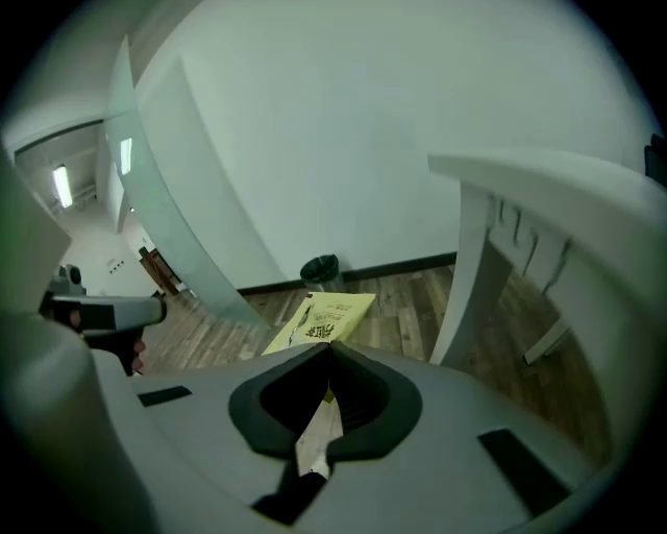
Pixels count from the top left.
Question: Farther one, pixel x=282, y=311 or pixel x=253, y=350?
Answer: pixel x=282, y=311

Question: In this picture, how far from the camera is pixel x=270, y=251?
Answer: 111.3 cm

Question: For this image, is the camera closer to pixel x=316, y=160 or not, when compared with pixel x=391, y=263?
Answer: yes

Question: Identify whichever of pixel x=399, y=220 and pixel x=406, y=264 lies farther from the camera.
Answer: pixel x=406, y=264

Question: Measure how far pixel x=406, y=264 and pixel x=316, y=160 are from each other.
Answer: 83.1 cm

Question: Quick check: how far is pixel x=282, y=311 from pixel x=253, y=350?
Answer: 34.6 cm

